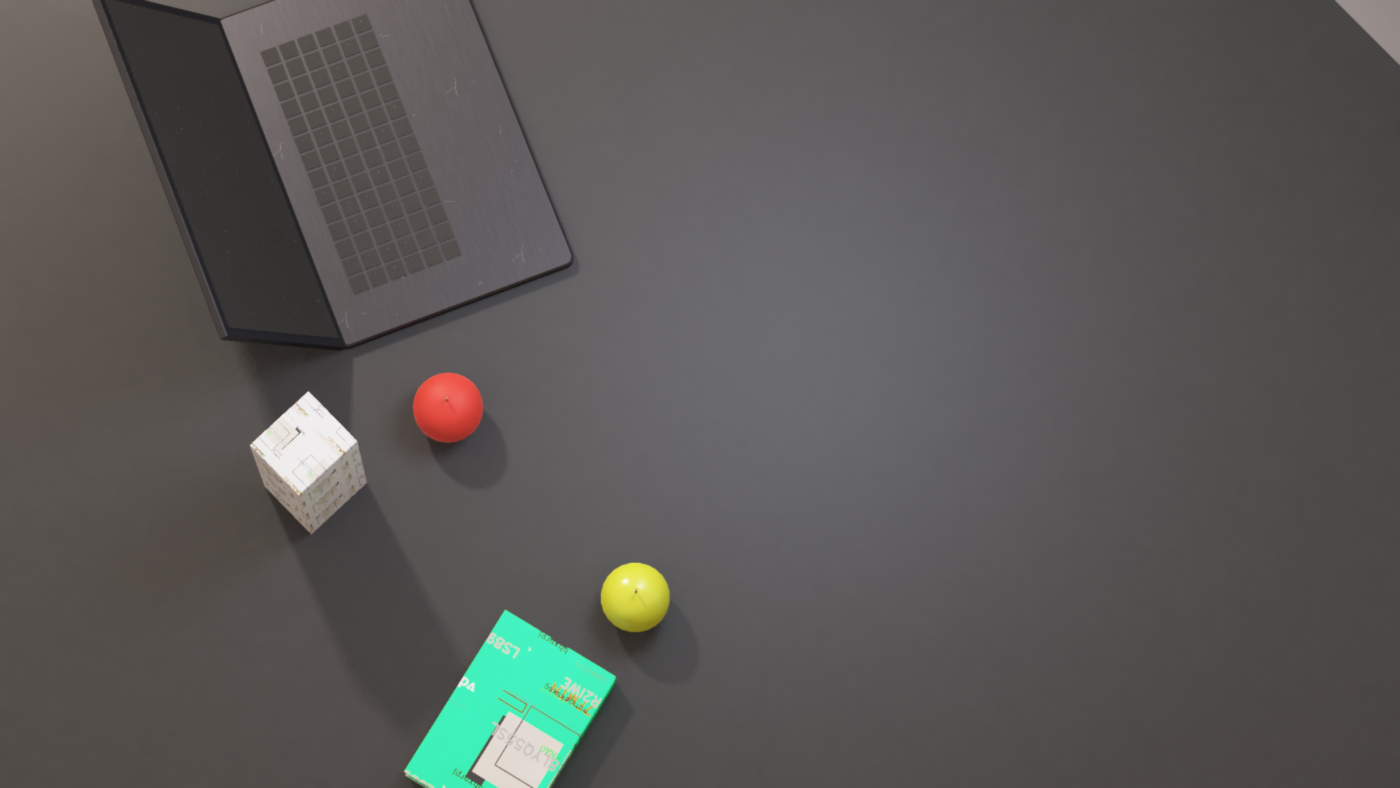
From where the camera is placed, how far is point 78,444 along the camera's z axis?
356.4cm

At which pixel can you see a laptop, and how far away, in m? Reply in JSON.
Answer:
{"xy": [336, 162], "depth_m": 3.626}

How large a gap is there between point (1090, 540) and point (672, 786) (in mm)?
468

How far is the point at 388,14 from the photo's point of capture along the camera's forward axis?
366.3cm

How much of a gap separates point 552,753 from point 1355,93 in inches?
40.77

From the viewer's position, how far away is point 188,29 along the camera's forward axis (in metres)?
3.585

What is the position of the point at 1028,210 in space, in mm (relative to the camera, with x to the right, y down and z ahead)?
(323, -180, 3655)

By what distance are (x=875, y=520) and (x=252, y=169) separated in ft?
2.255

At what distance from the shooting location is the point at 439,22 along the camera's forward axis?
366.3 centimetres

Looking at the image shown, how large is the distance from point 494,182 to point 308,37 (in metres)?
0.235

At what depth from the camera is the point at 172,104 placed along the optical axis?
11.443ft

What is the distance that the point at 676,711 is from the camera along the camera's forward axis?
352.6 cm

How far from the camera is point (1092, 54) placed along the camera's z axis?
3695mm

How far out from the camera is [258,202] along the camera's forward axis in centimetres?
355.4

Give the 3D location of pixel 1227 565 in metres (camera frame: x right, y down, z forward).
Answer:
(0.508, 0.165, 3.580)
